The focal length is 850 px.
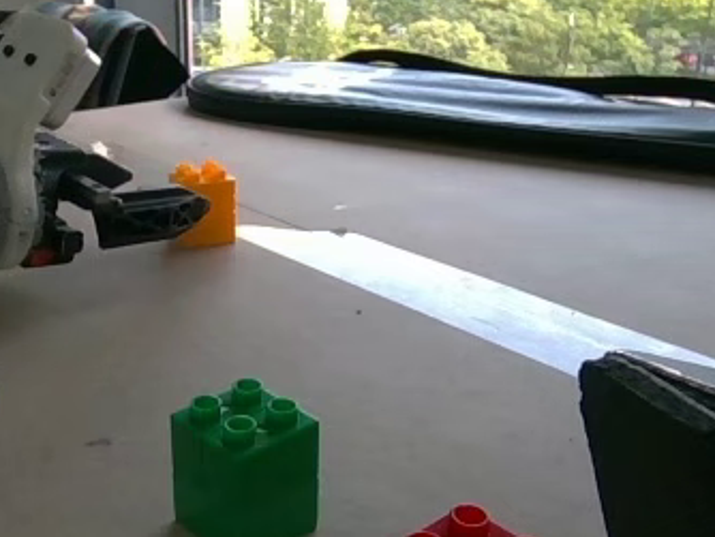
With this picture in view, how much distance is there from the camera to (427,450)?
29.2cm

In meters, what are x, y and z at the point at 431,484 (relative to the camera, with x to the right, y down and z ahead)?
(0.023, 0.069, 0.275)

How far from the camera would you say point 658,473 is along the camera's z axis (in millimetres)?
87

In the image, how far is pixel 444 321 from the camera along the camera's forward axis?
387 millimetres

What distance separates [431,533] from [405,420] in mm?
122

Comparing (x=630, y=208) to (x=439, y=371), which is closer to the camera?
(x=439, y=371)

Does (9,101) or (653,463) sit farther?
(9,101)

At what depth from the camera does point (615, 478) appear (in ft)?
0.32

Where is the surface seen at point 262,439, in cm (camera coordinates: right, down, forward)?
(-2.6, 4.6, 22.5)

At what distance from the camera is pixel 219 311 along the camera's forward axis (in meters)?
0.38

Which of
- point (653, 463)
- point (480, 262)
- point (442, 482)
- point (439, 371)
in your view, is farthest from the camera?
point (480, 262)

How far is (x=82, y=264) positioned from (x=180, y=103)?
450 millimetres

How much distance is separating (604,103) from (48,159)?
0.50 meters

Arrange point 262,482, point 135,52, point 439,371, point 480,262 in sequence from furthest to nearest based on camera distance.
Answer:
1. point 135,52
2. point 480,262
3. point 439,371
4. point 262,482

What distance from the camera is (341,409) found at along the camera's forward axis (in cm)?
31.0

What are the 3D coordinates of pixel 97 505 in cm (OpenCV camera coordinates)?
(-8.0, 7.4, 25.1)

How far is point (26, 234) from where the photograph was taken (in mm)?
362

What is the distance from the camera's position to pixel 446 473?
0.923 ft

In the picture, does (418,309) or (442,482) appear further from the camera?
(418,309)

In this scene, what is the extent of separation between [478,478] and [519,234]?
239 millimetres

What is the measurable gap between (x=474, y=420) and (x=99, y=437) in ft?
0.43

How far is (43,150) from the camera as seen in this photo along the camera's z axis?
0.39 m

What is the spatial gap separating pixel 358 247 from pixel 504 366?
14.4 cm
